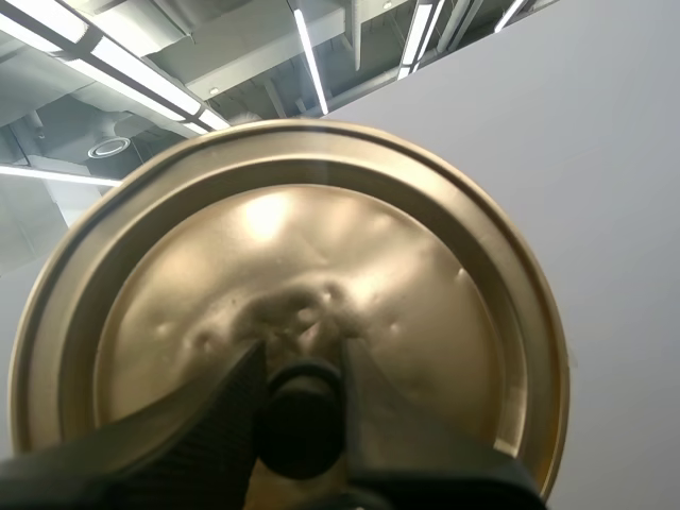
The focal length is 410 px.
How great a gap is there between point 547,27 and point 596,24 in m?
0.06

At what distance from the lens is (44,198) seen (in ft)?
7.51

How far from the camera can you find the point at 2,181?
7.372 ft

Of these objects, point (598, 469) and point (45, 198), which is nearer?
point (598, 469)

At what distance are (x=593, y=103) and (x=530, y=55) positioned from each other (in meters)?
0.09

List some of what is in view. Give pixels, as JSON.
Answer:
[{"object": "lid", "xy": [319, 244]}]

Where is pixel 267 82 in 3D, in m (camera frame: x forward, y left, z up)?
(3.418, 0.665, 1.415)

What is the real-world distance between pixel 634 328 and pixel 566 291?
7.4cm

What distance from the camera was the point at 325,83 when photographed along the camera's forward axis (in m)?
3.67

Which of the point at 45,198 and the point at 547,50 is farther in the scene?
the point at 45,198

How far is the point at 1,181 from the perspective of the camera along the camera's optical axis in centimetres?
224.7

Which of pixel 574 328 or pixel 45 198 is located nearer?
pixel 574 328

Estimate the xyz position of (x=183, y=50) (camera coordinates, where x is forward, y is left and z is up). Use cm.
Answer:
(247.2, 99.0, 122.1)

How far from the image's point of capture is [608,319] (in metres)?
0.43

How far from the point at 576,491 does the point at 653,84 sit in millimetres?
458

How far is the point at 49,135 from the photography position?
2156 mm

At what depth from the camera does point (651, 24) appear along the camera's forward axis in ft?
1.59

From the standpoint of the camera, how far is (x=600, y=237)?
0.45 meters
